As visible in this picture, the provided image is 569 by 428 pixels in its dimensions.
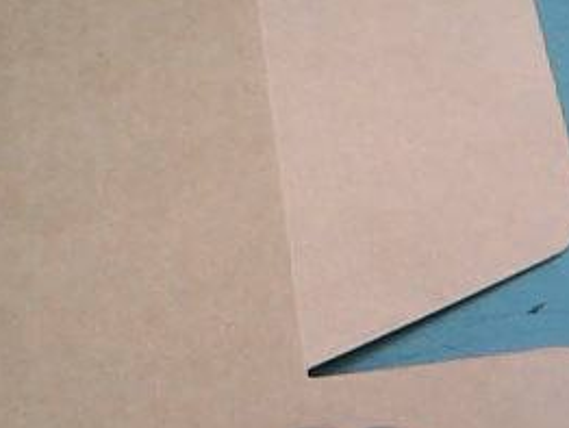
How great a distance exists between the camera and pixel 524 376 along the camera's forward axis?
31.9 centimetres

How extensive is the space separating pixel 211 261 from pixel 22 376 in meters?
0.066

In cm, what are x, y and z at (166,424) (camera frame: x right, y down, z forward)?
(-3.5, 6.2, 31.9)

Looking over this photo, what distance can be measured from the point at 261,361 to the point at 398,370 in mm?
41

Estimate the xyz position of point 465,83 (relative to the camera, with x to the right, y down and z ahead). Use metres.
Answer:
(0.062, -0.045, 0.365)

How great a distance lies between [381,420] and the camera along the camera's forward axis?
315 millimetres

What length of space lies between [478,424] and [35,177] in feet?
0.530

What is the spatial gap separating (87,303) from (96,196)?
0.037 meters

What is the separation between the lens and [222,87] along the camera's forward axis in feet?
1.216

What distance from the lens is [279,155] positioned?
358 mm

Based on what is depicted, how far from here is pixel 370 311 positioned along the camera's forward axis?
1.084ft

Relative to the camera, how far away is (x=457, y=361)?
0.322 m

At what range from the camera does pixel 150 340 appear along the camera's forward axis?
328mm

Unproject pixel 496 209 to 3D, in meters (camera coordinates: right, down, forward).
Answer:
(0.068, -0.001, 0.344)

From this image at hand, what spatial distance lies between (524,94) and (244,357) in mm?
131

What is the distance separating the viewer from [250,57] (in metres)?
0.376

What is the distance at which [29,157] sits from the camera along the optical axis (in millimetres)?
357
